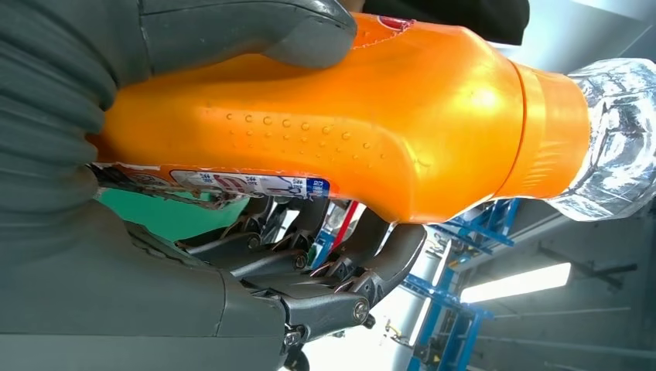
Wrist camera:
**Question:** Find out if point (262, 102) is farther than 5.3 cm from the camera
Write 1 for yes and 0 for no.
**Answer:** 1

